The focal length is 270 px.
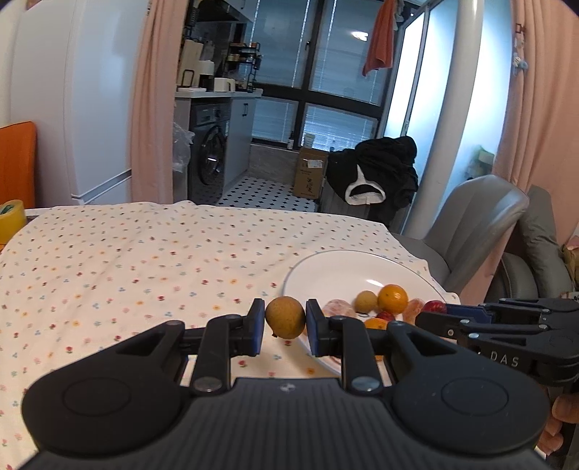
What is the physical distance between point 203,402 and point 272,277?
285 millimetres

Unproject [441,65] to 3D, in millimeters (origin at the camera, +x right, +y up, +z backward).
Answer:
(809, 931, -1014)

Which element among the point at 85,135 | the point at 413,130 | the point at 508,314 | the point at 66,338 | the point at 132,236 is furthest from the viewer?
the point at 413,130

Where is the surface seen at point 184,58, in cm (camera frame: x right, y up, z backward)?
(-59.0, 105.7, -120.1)

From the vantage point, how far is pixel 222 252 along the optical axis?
36.7 centimetres

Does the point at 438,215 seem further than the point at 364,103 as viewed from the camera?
No

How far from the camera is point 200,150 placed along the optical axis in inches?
62.34

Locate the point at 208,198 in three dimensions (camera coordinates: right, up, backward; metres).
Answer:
(-0.579, 0.324, -1.926)

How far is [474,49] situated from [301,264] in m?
1.27

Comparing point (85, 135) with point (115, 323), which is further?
point (85, 135)

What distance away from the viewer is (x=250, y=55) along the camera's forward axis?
2.17 m

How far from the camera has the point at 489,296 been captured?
41.28 inches

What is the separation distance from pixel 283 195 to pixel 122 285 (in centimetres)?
226.0

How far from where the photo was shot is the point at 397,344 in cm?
8.0

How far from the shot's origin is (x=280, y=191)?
2558mm

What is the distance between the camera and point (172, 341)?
3.15 inches

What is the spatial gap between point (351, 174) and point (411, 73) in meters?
1.22

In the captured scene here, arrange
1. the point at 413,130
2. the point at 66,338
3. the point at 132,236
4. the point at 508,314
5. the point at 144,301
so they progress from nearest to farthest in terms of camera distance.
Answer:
the point at 508,314 → the point at 66,338 → the point at 144,301 → the point at 132,236 → the point at 413,130

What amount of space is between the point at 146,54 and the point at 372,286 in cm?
115.5

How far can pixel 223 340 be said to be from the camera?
0.275 feet

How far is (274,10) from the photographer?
79.83 inches

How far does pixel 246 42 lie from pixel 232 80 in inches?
40.06

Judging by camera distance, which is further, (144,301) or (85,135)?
(85,135)
